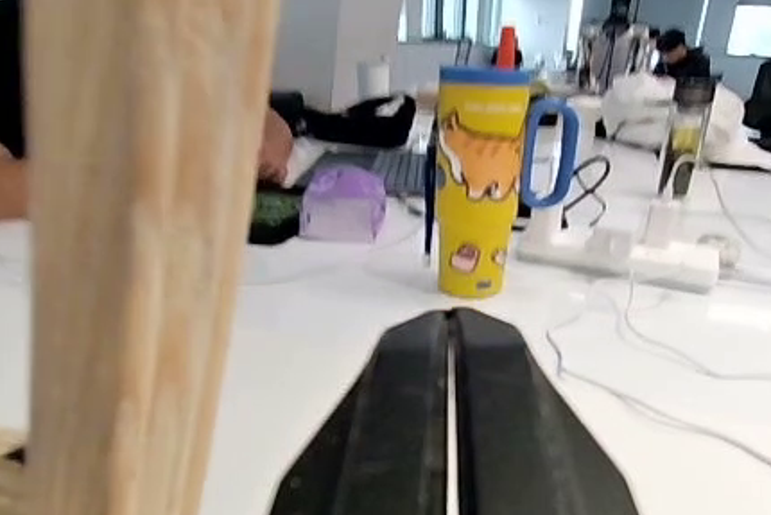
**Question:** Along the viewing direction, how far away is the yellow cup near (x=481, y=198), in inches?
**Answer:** About 19.5 inches

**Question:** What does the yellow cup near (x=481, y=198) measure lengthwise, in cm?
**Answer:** About 20.6 centimetres

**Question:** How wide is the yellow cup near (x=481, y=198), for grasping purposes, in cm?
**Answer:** About 7.6 centimetres

